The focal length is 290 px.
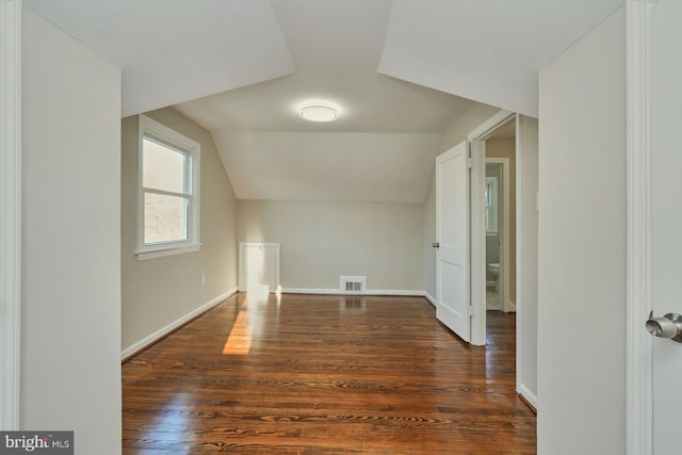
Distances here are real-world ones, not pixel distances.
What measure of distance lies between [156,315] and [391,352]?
2.22m

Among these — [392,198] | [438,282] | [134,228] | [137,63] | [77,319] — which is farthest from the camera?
[392,198]

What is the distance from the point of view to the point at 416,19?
1.42 metres

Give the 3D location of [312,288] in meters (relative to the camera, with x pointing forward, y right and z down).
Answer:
(4.69, -0.45, 0.97)

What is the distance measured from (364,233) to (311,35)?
321 centimetres

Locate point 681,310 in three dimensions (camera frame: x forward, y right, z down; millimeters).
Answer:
(761, 887, 217)

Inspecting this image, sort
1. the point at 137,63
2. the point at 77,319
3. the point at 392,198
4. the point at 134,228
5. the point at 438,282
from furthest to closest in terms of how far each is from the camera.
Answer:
the point at 392,198 > the point at 438,282 > the point at 134,228 > the point at 137,63 > the point at 77,319

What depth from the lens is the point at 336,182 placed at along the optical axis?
4367 mm

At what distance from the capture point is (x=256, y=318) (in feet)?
11.4

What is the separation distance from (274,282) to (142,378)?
8.45 ft

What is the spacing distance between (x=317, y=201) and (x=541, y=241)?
11.9 feet

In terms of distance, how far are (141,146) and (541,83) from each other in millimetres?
2925

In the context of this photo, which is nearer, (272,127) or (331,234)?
(272,127)

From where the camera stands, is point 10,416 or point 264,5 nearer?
point 10,416

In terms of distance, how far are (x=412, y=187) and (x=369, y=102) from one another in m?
1.88

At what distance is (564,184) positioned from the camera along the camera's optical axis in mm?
1181

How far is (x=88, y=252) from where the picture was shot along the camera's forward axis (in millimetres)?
1167

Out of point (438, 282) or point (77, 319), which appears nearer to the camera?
point (77, 319)

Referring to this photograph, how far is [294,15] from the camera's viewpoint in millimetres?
1587

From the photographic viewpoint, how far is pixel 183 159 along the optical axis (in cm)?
339

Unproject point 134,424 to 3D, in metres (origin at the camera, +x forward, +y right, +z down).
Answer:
(1.64, -1.16, 1.11)

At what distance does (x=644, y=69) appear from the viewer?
2.76ft

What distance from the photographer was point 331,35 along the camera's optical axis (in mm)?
1761
